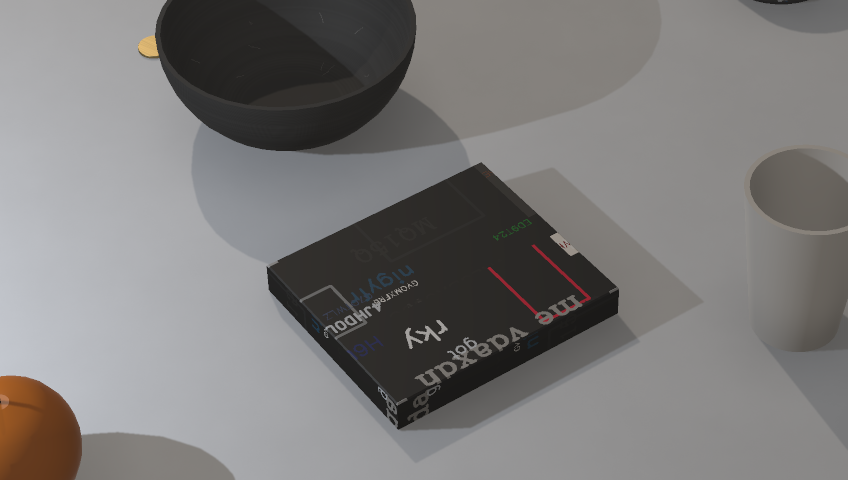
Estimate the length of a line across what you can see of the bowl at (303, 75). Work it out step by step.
Physical size ≈ 13.7 cm
Endpoints: (166, 75), (404, 75)
Apparent size = 404 - 166 = 238 px
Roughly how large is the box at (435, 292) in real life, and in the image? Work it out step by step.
Physical size ≈ 14.8 cm
Endpoints: (326, 351), (554, 230)
Apparent size = √((554 - 326)² + (351 - 230)²) = 258 px
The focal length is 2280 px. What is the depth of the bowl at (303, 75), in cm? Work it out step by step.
Distance = focal length · physical size / apparent size = 2280 · 13.7 / 238 = 131.2 cm
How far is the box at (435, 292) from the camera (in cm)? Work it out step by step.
Distance = focal length · physical size / apparent size = 2280 · 14.8 / 258 = 130.8 cm
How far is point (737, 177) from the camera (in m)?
1.334
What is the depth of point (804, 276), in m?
1.183
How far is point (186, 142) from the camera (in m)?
1.365
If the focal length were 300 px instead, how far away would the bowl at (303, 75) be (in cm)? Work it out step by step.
Distance = focal length · physical size / apparent size = 300 · 13.7 / 238 = 17.3 cm
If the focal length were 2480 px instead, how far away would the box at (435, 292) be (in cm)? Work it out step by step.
Distance = focal length · physical size / apparent size = 2480 · 14.8 / 258 = 142.3 cm
